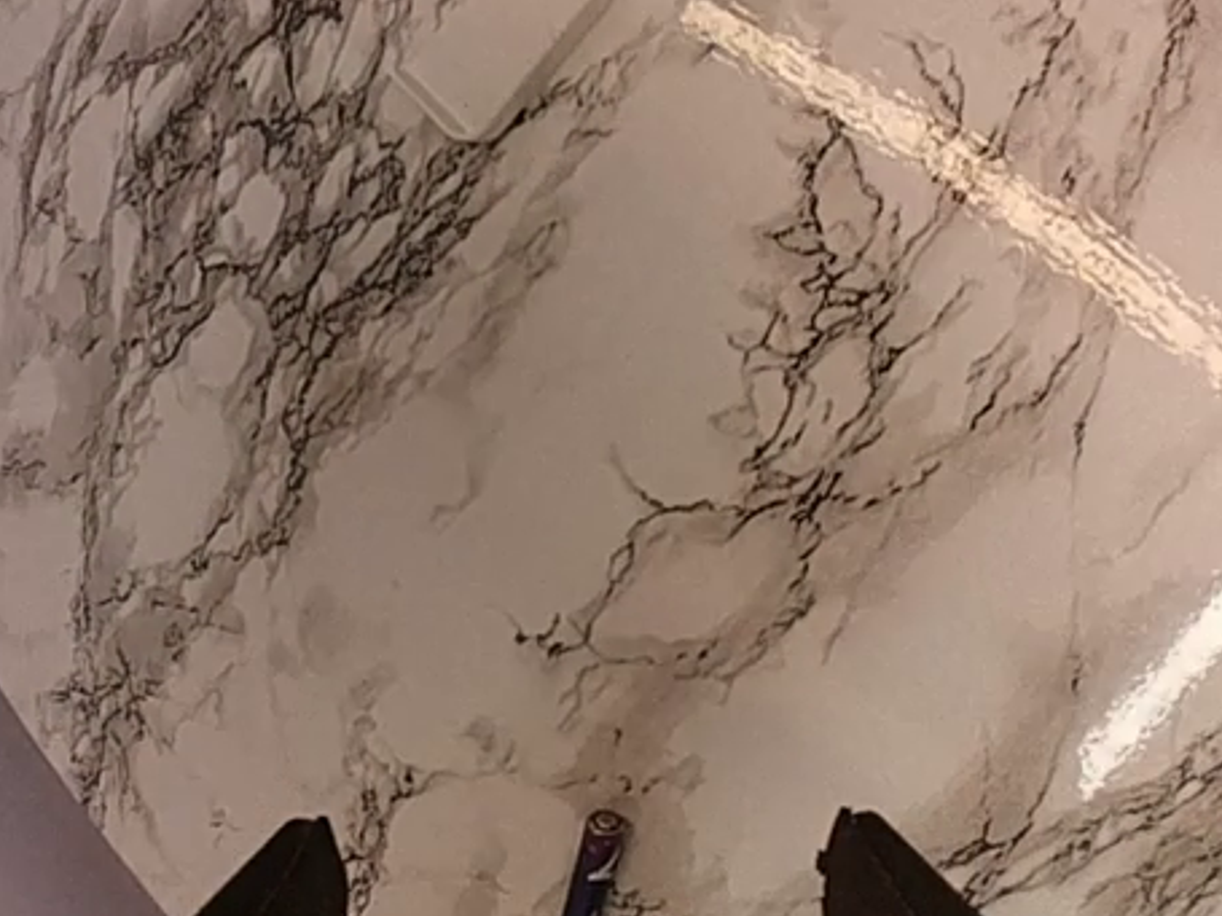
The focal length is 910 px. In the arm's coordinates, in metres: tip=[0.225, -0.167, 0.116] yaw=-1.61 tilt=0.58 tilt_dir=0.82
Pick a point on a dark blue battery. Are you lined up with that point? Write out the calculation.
Dark blue battery: pixel (605, 831)
Where the gripper would land: (808, 608)
Error right in the picture ≈ -0.049 m
Error up in the picture ≈ -0.066 m
Picture right, in the arm's axes = (cos(yaw), sin(yaw)) = (cos(-1.61), sin(-1.61)) = (-0.039, -0.999)
Picture up, in the arm's axes = (-sin(yaw), cos(yaw)) = (0.999, -0.039)
Move = error right × picture right + error up × picture up = -0.049 × (-0.039, -0.999) + (-0.066) × (0.999, -0.039) = (-0.064, 0.052) m
Target = tip + move = (0.225, -0.167) + (-0.064, 0.052) = (0.161, -0.115) m
Distance to move = √((-0.064)² + 0.052²) = 0.082 m
Lined up (within 0.02 m)? 0.082 ≥ 0.02, so no
